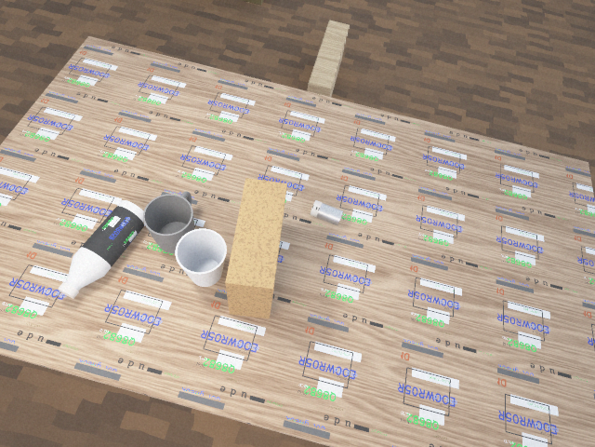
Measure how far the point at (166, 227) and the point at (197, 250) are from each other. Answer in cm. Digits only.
10
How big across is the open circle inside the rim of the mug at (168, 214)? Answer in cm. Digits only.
8
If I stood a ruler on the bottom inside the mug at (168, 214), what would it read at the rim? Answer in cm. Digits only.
8
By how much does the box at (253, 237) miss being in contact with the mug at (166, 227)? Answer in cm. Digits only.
9
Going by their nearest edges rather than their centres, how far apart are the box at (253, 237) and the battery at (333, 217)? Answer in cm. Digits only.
6
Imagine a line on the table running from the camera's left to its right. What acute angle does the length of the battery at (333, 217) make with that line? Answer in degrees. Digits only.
22
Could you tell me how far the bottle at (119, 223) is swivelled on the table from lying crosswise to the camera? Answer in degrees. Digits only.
64
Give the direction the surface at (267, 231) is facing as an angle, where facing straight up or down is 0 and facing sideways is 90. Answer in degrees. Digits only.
0
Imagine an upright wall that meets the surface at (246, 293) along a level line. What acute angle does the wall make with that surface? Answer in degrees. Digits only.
0
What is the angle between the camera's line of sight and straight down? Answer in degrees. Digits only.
30
